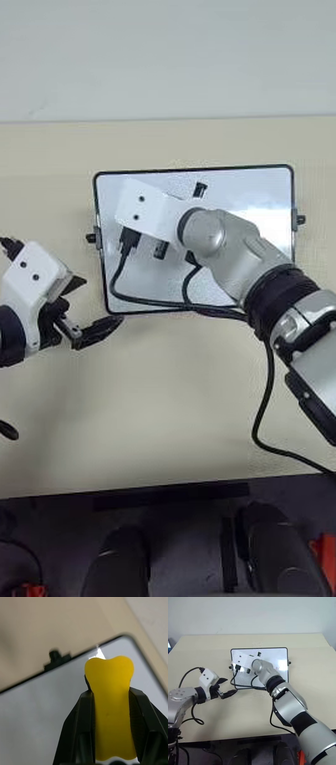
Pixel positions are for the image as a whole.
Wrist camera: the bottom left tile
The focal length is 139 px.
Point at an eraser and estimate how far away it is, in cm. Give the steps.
Location: (110, 712)
Opposite edges: (108, 659), (111, 757)
Apparent span = sqrt((111 - 108)^2 + (757 - 659)^2) = 98 px
True span ≈ 6.3 cm
Distance from the camera = focal length * true span / apparent span = 139 * 6.3 / 98 = 8.9 cm
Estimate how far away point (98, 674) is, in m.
0.093
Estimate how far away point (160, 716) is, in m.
0.071
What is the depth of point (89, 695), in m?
0.086
